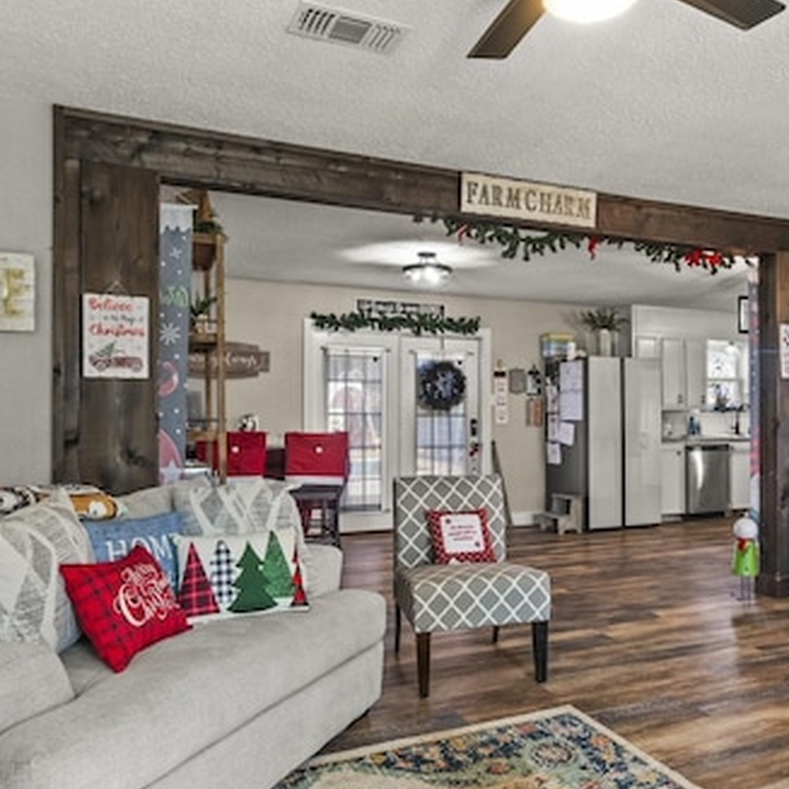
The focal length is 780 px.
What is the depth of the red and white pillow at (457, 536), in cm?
372.6
